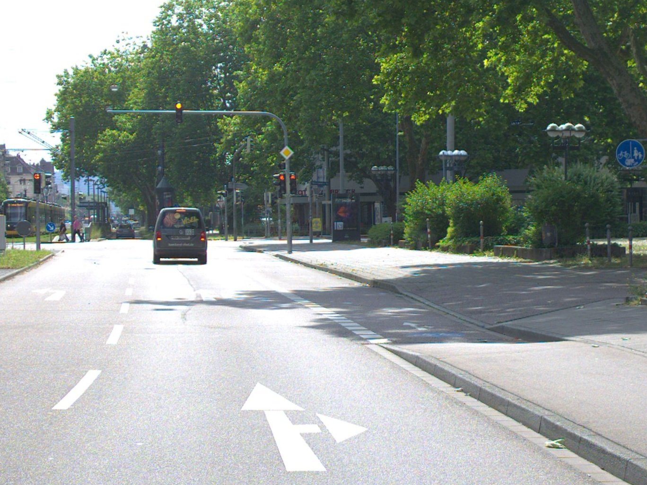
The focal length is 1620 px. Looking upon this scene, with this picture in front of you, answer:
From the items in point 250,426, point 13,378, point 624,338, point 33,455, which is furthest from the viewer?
point 624,338

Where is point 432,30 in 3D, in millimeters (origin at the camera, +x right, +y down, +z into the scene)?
(2727, -5250, 40297)

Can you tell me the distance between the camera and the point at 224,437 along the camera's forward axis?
438 inches

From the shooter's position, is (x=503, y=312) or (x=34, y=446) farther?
(x=503, y=312)

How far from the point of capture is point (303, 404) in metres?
12.9

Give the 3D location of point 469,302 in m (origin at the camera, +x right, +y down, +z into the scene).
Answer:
(2.40, 0.98, 26.56)

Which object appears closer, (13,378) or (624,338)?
(13,378)

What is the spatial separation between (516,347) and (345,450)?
21.8 ft

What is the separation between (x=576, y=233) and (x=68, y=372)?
29.0 metres

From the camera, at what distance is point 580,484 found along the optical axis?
9.26 meters

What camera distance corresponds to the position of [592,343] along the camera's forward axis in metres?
16.8

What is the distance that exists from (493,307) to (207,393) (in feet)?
38.0

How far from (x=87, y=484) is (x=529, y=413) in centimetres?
409

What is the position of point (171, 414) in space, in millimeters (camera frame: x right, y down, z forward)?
(-1139, 1283, 12157)

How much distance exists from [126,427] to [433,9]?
2624 cm

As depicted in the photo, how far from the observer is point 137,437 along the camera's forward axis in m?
10.9

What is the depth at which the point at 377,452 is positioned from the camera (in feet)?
34.2

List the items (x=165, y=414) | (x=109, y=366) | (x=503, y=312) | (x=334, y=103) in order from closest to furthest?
1. (x=165, y=414)
2. (x=109, y=366)
3. (x=503, y=312)
4. (x=334, y=103)

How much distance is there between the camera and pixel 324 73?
76.0m

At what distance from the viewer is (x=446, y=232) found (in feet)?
186

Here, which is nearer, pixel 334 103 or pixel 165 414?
pixel 165 414

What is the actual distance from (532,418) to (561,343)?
20.2 ft

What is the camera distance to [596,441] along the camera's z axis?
1008 centimetres
